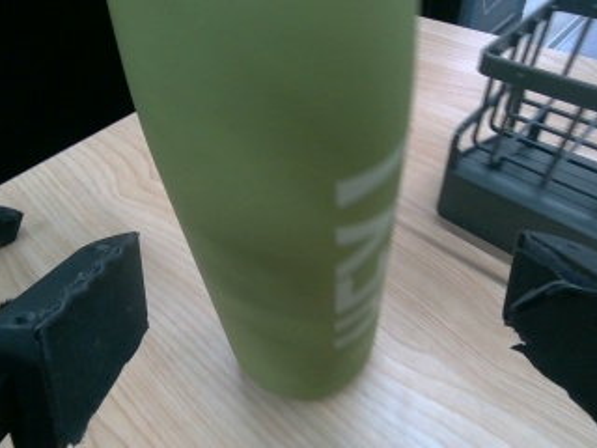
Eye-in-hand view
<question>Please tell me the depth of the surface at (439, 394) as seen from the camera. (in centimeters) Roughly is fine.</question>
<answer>19 centimeters</answer>
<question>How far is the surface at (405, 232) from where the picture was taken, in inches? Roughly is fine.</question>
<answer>10 inches</answer>
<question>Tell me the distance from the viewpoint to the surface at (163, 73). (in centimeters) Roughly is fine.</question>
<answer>8 centimeters</answer>
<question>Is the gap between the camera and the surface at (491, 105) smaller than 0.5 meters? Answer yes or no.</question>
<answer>yes</answer>
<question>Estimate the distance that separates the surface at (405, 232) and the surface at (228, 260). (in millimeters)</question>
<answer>159 millimeters</answer>
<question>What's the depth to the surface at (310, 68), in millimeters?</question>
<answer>79 millimeters</answer>
